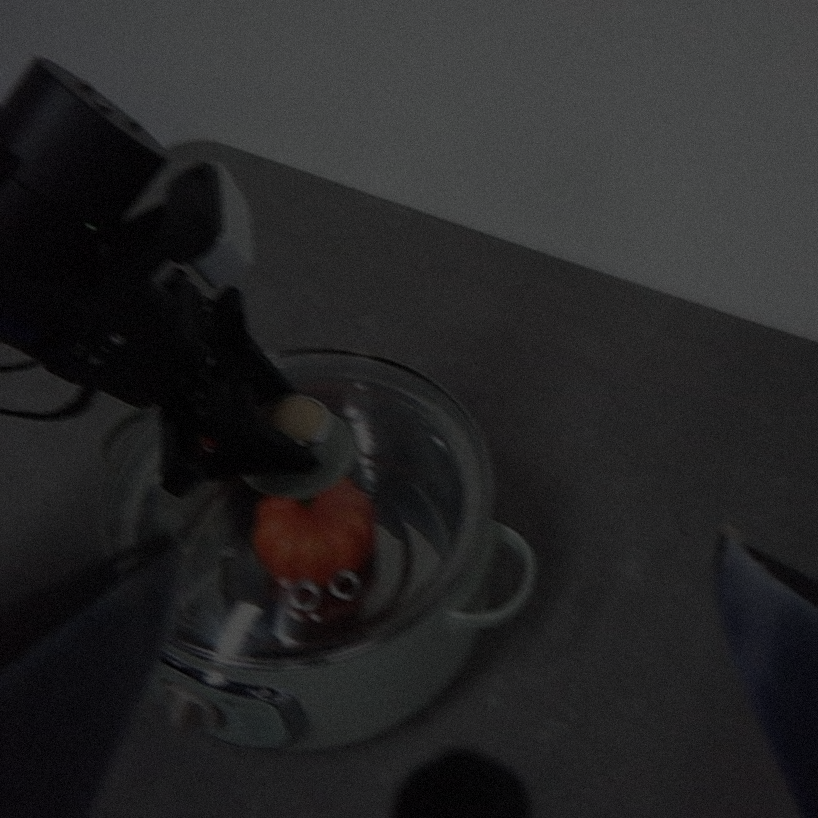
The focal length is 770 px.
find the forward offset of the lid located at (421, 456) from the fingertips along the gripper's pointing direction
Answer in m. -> Looks like 0.391m.
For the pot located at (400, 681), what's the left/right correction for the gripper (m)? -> Something like 0.028m left.
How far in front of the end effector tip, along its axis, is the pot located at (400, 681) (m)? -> Around 0.248m forward.
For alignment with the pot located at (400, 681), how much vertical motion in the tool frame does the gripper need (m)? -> 0.243m down relative to the gripper axis.
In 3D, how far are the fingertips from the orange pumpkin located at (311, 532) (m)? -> 0.373m away.
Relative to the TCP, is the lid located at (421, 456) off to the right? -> No.
